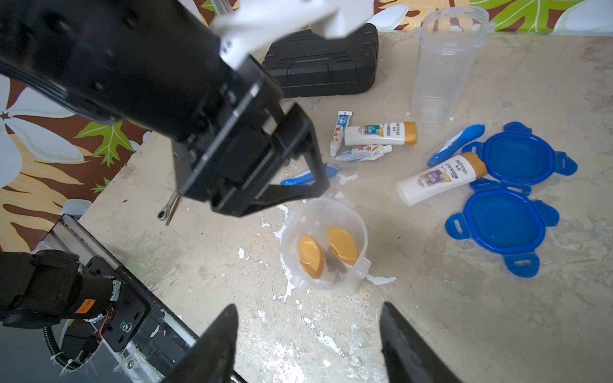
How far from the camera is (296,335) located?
0.299m

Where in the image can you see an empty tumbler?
[445, 62]

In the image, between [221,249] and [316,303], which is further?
[221,249]

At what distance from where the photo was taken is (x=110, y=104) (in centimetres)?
9.0

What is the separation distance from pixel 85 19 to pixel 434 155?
1.266 ft

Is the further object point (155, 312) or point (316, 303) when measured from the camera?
point (155, 312)

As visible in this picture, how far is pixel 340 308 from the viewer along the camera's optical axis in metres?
0.299

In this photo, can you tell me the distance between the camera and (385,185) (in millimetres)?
357

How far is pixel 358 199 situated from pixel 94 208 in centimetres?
62.4

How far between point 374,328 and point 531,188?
280 mm

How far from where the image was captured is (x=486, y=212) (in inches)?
11.58

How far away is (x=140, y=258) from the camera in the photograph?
1.401 ft

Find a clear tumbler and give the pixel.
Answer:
[324,247]

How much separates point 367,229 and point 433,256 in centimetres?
9.2

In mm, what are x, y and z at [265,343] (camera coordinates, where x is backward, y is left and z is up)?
(-305, 57, -197)

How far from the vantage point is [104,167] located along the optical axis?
587 mm

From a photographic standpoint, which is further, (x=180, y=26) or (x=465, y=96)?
(x=465, y=96)

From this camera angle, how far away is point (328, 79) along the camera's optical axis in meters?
0.440

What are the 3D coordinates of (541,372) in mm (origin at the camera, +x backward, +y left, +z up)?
(-225, -243, -174)
